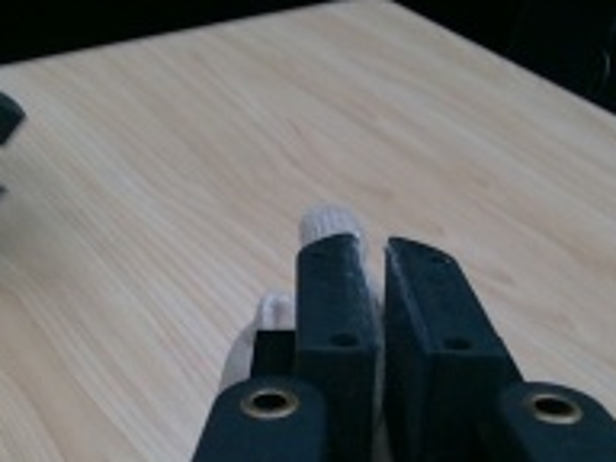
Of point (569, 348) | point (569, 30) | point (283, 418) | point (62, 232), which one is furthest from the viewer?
point (569, 30)

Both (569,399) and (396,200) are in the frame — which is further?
(396,200)

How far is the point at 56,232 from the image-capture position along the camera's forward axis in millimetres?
354

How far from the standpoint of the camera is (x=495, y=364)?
0.249 feet

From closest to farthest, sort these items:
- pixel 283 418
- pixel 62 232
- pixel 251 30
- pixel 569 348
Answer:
pixel 283 418 < pixel 569 348 < pixel 62 232 < pixel 251 30

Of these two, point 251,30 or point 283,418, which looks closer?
point 283,418

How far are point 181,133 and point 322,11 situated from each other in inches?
9.99

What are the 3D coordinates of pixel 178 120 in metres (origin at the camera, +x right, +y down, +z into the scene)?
(-0.084, -0.071, 0.458)

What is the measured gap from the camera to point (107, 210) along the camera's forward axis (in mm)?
374

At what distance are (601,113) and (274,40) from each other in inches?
10.42

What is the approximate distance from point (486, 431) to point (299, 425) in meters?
0.02

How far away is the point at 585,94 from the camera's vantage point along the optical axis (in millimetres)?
1658

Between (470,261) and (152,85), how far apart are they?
0.26 meters

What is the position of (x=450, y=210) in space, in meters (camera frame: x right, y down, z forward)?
(0.084, -0.012, 0.412)

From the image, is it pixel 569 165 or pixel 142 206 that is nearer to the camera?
pixel 142 206

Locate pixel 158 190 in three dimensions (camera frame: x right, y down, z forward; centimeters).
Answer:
(-8.3, -2.2, 39.3)

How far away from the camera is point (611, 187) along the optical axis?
0.46 meters

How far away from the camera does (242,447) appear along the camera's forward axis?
0.212 ft

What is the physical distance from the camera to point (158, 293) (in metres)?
0.33

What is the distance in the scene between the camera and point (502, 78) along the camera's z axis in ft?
1.88

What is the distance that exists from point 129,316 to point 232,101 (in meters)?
0.22

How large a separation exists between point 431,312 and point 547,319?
0.28 meters

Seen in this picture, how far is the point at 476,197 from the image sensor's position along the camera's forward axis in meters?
0.43
